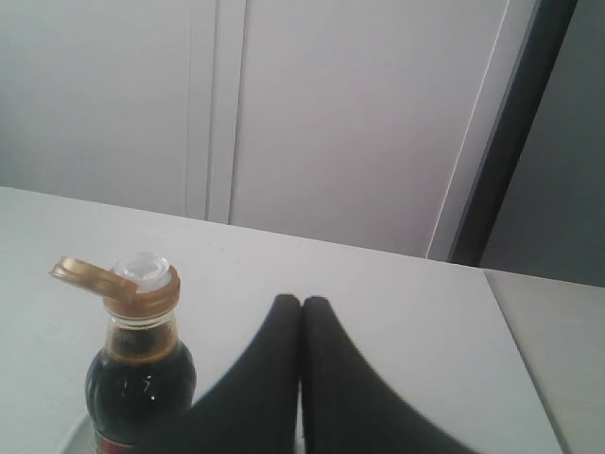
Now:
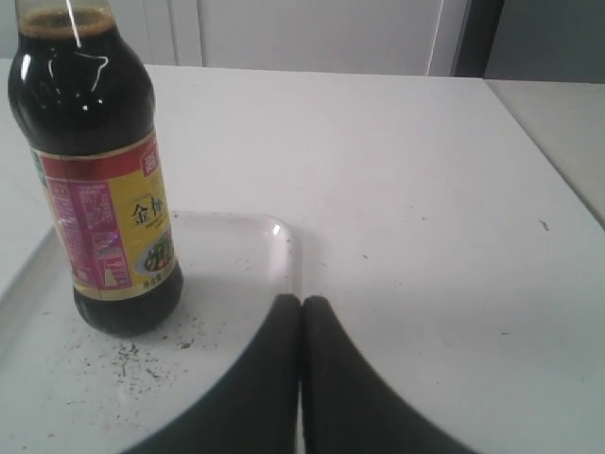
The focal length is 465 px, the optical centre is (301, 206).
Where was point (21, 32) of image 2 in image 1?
[109, 352]
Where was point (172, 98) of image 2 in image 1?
[202, 262]
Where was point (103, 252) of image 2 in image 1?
out of view
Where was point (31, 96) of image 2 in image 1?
[104, 400]
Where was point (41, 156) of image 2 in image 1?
[100, 437]
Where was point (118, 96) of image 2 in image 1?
[169, 400]
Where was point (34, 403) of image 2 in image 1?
out of view
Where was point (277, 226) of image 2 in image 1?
hidden
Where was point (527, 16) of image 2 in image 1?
[531, 195]
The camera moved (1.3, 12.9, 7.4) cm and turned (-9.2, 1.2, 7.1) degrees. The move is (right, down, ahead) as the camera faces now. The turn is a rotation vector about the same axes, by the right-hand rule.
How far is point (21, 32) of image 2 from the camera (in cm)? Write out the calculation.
In image 1: (109, 352)
Lens distortion: small
Without the rotation = (109, 352) rotated by (9.2, -1.2, -7.1) degrees = (120, 296)
Disparity in y = 296 - 32 = 264 px
Pixels from centre = 296 - 206 = 90 px
Depth = (focal length × move down - pixels from centre × move ahead) / disparity = (465 × 12.9 - 90 × 7.4) / 264 = (5998.5 - 666) / 264 = 5332.5 / 264 = 20.2 cm
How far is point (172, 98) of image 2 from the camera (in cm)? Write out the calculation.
In image 1: (202, 262)
Lens distortion: small
Without the rotation = (202, 262) rotated by (9.2, -1.2, -7.1) degrees = (196, 200)
Disparity in y = 200 - 98 = 102 px
Pixels from centre = 200 - 206 = -6 px
Depth = (focal length × move down - pixels from centre × move ahead) / disparity = (465 × 12.9 - (-6) × 7.4) / 102 = (5998.5 - (-44.4)) / 102 = 6042.9 / 102 = 59.2 cm
